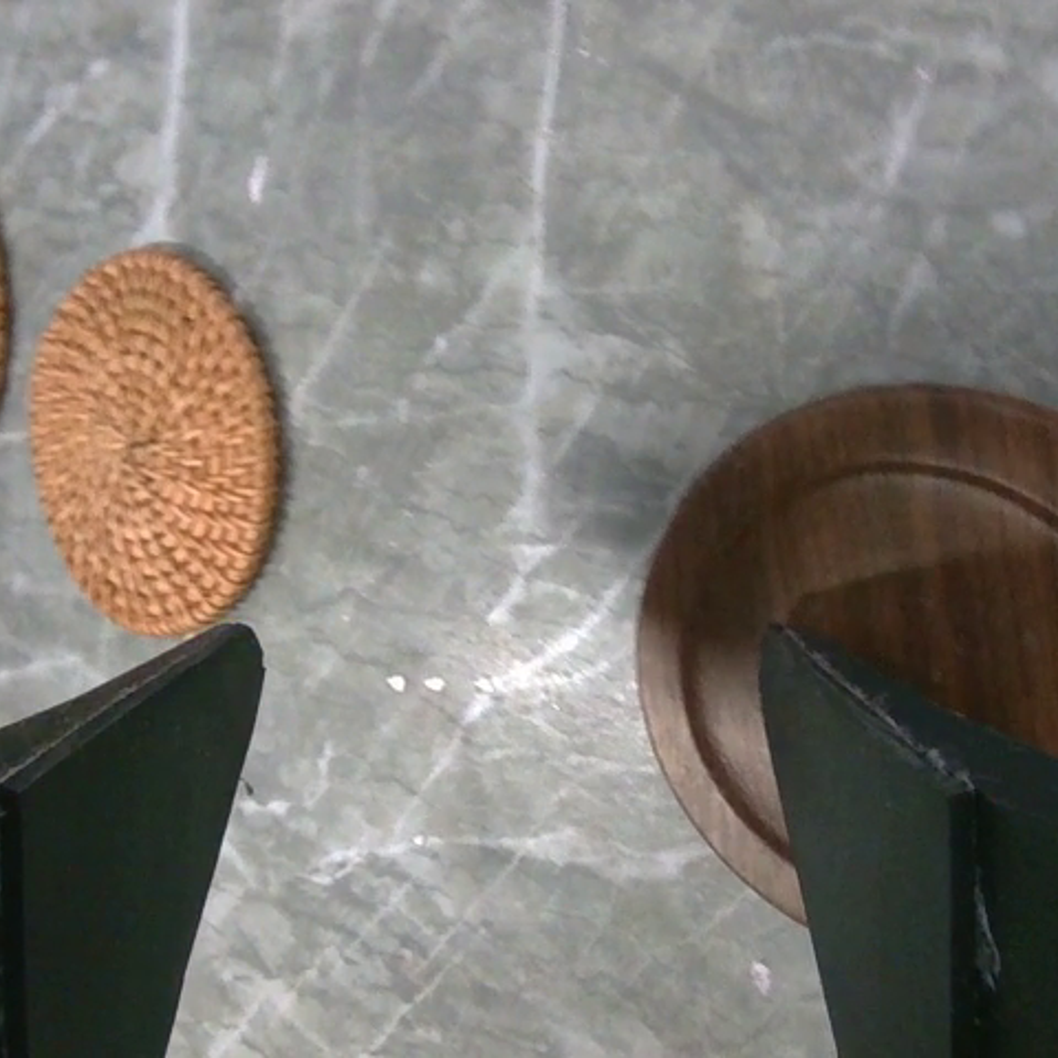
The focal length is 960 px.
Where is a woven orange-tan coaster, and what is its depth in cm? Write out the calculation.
Location: (155, 439)
Opposite edges: (154, 250), (154, 633)
Size in the image = 633 − 250 = 383 px
Physical size ≈ 9.6 cm
Distance = focal length × physical size ÷ size in the image = 960 × 9.6 ÷ 383 = 24.1 cm
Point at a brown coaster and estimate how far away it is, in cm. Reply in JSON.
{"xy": [929, 523], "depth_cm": 14.0}
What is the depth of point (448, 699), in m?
0.202
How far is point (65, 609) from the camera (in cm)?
28.1
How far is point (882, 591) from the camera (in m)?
0.145
